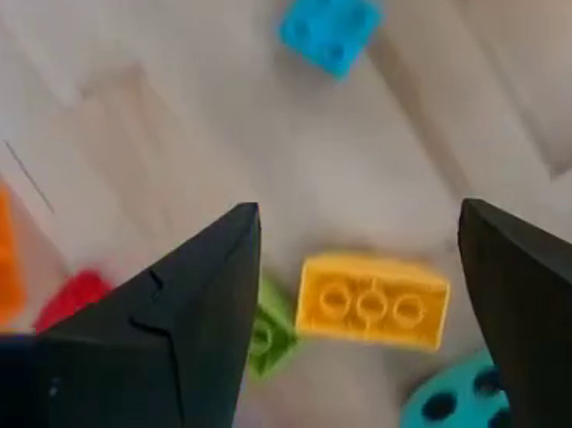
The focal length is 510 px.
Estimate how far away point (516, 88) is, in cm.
22.5
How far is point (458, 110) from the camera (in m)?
0.228
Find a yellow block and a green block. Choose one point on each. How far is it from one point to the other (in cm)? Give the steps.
Yellow block: pixel (375, 300), depth ≈ 22.9 cm
Green block: pixel (273, 334), depth ≈ 23.1 cm
Difference across the image ≈ 4.9 cm
Depth difference = 23.1 - 22.9 = 0.2 cm
Distance = √(difference across the image² + depth difference²) = √(4.9² + 0.2²) = 4.9 cm
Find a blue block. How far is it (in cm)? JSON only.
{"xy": [333, 18], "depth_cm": 20.2}
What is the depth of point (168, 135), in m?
0.237
